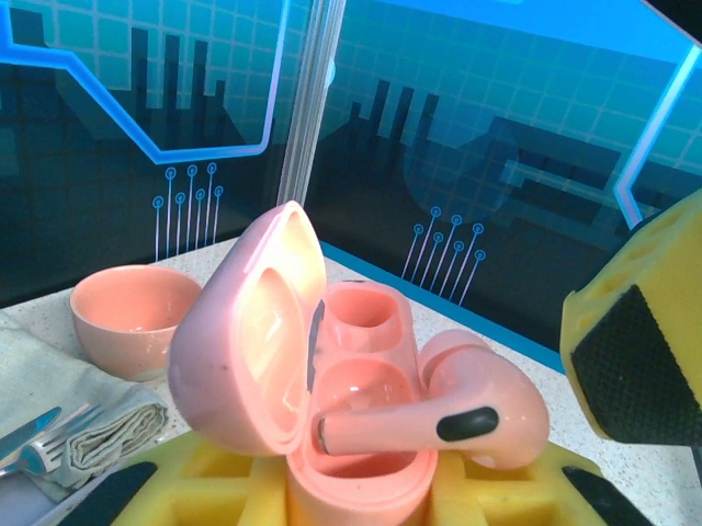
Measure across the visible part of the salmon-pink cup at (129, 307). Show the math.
Actual span: about 11.3 cm
Opposite edges: (102, 369), (148, 265)
Span in the image = sqrt((148 - 102)^2 + (369 - 265)^2) = 114 px
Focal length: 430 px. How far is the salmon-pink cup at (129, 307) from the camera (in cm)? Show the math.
Depth = focal length * actual span / span in the image = 430 * 11.3 / 114 = 42.6 cm
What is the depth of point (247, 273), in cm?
6.2
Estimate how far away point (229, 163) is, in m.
0.663
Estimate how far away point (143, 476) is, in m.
0.061
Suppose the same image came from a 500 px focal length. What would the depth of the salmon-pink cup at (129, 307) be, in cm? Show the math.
Depth = focal length * actual span / span in the image = 500 * 11.3 / 114 = 49.6 cm
